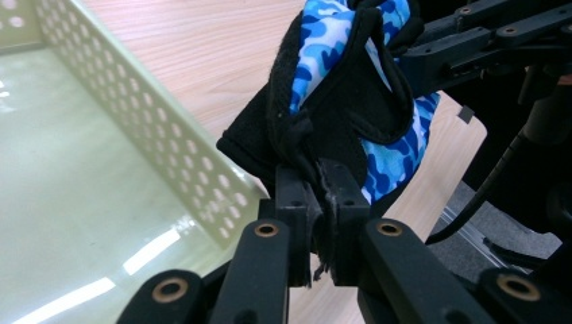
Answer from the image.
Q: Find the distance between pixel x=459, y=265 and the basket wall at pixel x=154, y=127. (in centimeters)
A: They're about 136.4 cm apart.
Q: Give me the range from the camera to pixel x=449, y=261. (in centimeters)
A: It's about 120.0 cm away.
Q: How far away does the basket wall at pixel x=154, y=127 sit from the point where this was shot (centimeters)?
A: Approximately 20.0 cm.
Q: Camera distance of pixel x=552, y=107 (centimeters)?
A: Around 18.4 cm.
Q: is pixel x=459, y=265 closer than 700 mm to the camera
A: no
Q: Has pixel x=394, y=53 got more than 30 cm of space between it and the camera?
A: no
